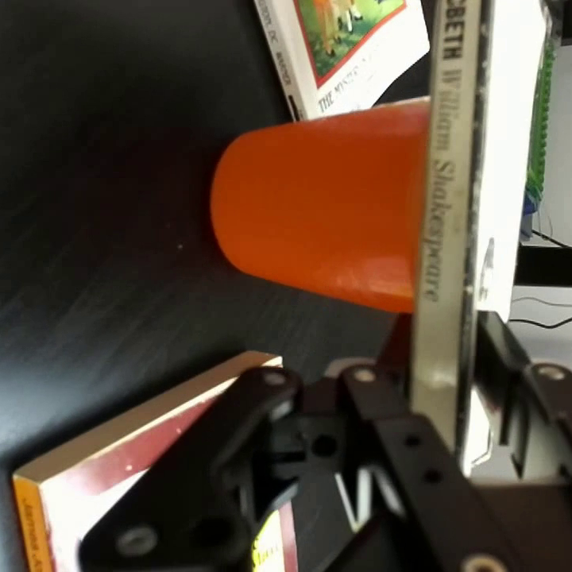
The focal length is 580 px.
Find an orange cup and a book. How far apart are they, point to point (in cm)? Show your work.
Orange cup: at (319, 179), depth ≈ 18.7 cm
Book: at (345, 42), depth ≈ 27.8 cm
Gap across the image ≈ 8.3 cm
Depth gap = 27.8 - 18.7 = 9.1 cm
Straight-line distance = sqrt(gap across the image^2 + depth gap^2) = sqrt(8.3^2 + 9.1^2) = 12.3 cm
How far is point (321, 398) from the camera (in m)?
0.117
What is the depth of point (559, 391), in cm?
11.6
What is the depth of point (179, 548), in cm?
8.1
